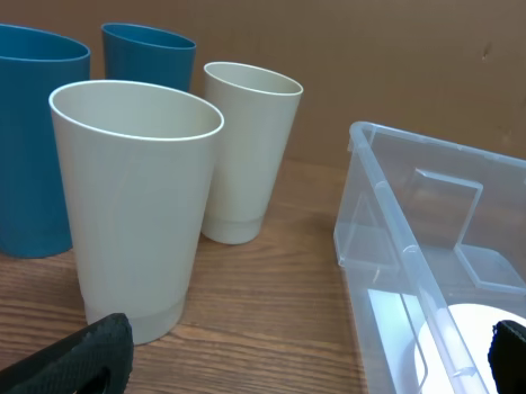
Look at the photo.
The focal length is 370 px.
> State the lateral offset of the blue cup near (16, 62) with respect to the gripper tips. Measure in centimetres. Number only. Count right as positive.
-18.2
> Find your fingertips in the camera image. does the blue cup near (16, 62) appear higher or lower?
higher
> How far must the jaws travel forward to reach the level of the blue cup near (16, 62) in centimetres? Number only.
16.6
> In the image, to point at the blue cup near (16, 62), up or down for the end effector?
up
